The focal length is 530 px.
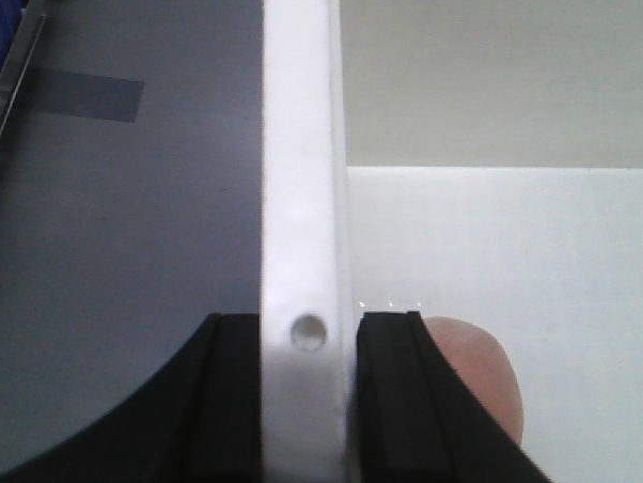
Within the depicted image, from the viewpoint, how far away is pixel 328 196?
9.9 cm

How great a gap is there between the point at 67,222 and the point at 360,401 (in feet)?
4.078

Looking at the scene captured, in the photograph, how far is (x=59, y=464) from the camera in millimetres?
65

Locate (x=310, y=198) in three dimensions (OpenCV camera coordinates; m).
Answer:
(-0.002, -0.008, 0.099)

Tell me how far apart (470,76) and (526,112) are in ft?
0.586

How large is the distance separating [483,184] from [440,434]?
0.818m

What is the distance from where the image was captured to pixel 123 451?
0.068 metres

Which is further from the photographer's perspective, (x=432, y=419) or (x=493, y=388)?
(x=493, y=388)

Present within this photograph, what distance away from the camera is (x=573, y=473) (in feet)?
1.448

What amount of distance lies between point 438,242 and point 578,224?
250mm

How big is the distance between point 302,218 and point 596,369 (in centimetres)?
57.3

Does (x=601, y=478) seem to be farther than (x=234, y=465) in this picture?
Yes

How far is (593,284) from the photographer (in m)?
0.700

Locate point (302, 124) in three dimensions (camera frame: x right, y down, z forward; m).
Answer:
(-0.004, -0.023, 0.104)

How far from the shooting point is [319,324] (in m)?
0.090

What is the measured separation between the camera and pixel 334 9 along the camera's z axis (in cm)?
11.3

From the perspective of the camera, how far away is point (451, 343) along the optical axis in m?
0.303

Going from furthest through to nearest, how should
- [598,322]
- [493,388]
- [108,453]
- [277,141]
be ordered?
[598,322], [493,388], [277,141], [108,453]

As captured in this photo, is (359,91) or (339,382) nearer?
(339,382)

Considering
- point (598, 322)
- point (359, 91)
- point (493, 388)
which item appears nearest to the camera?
point (493, 388)

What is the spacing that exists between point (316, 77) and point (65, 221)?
122.8 cm

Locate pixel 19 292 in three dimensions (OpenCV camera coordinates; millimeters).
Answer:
(-643, 108, 1131)

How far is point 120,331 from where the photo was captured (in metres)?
1.125
